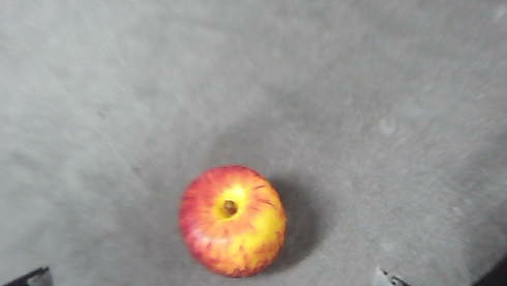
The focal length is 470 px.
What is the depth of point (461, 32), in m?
0.358
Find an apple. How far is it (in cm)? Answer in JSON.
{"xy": [232, 218], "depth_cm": 28.1}
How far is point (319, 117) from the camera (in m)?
0.361
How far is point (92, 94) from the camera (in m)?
0.427
